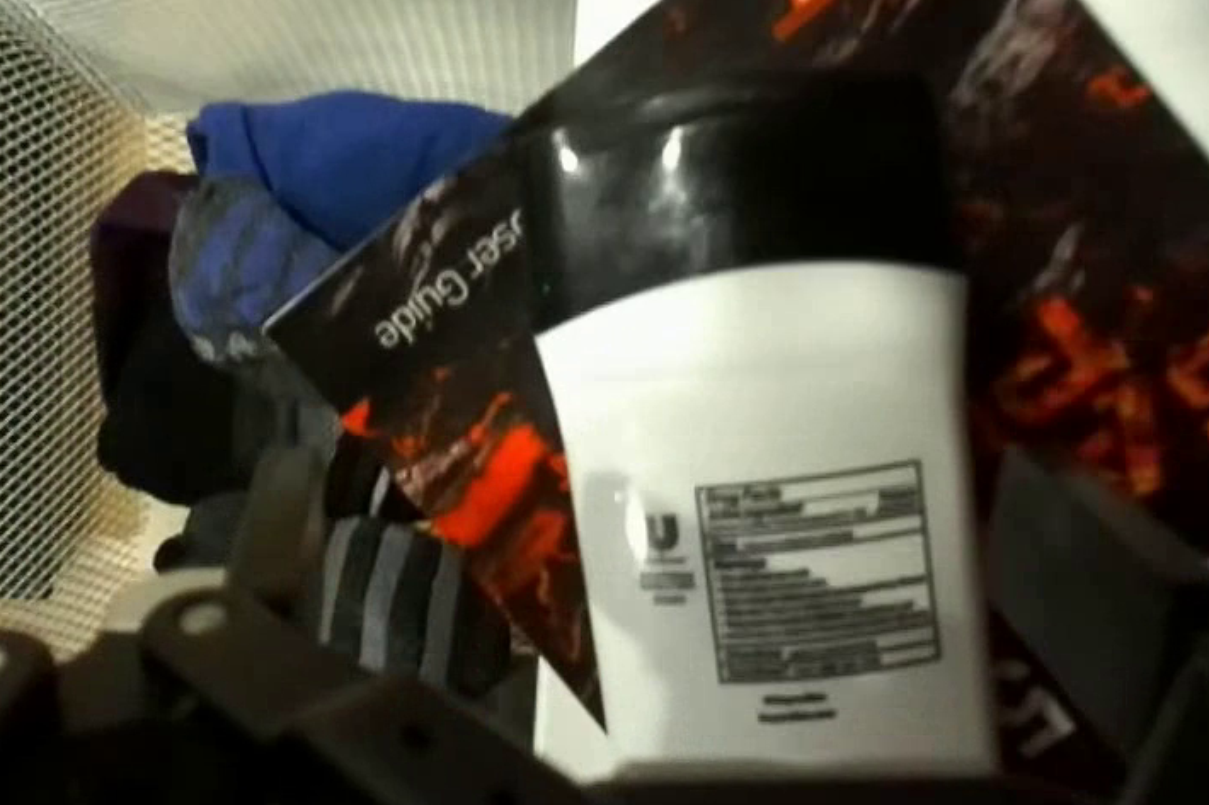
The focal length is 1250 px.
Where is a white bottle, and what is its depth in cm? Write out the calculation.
Pixel: (746, 283)
Edges: (566, 446), (962, 417)
Size in the image = sqrt((962 - 566)^2 + (446 - 417)^2) = 397 px
True size: about 6.1 cm
Depth = focal length * true size / size in the image = 1250 * 6.1 / 397 = 19.2 cm
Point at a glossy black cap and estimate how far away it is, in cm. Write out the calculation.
Pixel: (738, 172)
Edges: (524, 220), (940, 157)
Size in the image = sqrt((940 - 524)^2 + (220 - 157)^2) = 421 px
True size: about 6.5 cm
Depth = focal length * true size / size in the image = 1250 * 6.5 / 421 = 19.3 cm
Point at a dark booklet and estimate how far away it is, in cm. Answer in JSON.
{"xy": [1170, 363], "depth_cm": 21.1}
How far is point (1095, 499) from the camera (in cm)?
13.8
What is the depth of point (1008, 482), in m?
0.156
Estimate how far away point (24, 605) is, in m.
0.403
